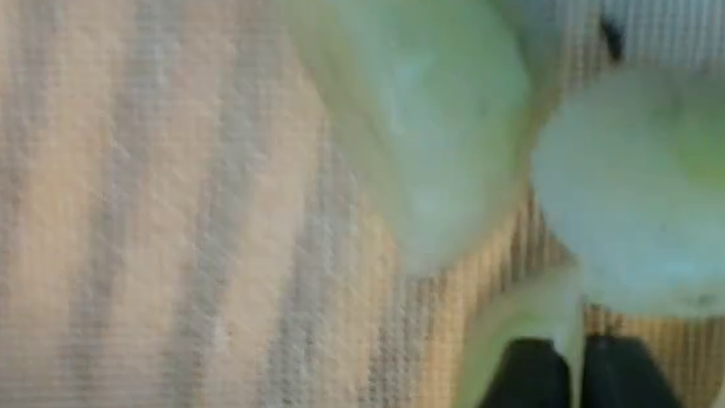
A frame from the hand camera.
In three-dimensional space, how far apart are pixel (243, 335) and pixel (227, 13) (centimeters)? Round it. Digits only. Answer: 5
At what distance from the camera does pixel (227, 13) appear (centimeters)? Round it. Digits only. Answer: 18
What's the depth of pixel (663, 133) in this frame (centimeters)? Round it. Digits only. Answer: 15
